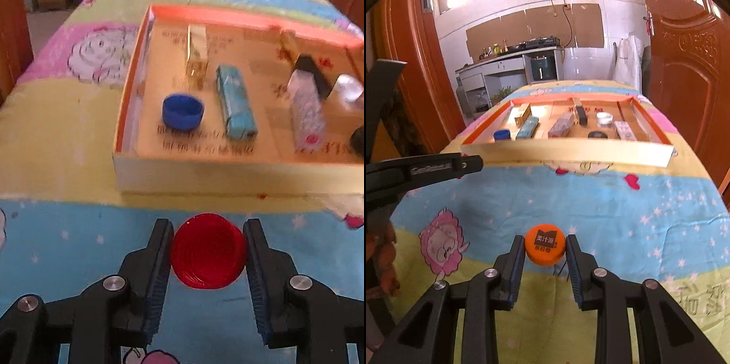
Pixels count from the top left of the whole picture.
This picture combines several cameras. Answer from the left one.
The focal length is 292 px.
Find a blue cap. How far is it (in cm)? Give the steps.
Location: (182, 111)
Edges: (162, 111), (203, 115)
Size in pixels = sqrt((203 - 162)^2 + (115 - 111)^2) = 41 px
Physical size ≈ 2.9 cm
Depth = focal length * physical size / size in pixels = 292 * 2.9 / 41 = 20.7 cm
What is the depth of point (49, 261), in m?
0.132
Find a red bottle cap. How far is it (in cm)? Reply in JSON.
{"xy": [208, 256], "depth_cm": 10.8}
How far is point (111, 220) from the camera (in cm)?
15.6
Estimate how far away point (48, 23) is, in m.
1.374
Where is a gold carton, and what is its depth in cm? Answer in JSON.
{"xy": [196, 55], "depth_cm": 24.6}
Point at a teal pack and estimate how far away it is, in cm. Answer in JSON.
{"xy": [236, 102], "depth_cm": 22.2}
